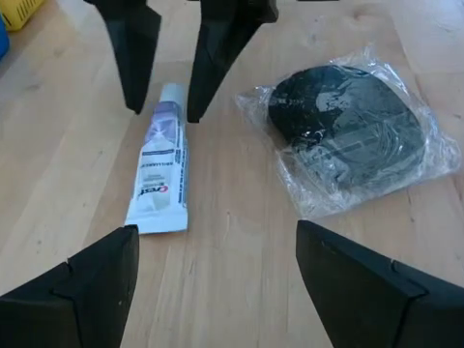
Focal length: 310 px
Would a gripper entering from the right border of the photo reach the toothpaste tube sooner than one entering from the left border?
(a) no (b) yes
(a) no
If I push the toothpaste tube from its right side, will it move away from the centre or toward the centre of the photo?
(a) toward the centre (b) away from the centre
(b) away from the centre
